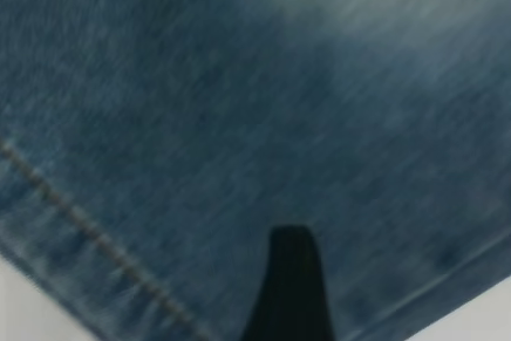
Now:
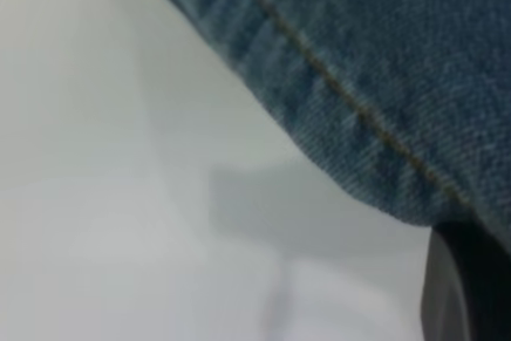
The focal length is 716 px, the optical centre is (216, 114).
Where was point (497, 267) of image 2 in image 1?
on the gripper
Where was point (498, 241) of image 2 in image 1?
on the gripper
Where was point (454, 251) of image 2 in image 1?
on the gripper
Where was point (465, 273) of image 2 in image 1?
on the gripper
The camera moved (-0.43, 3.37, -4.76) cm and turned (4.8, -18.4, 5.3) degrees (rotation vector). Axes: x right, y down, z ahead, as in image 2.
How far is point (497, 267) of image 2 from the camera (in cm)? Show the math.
Match in image 1: it moves with the camera, so can't triangulate
Depth by eye: about 10.9 cm
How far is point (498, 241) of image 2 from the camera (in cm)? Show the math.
Match in image 1: it moves with the camera, so can't triangulate
Depth by eye: about 11.8 cm
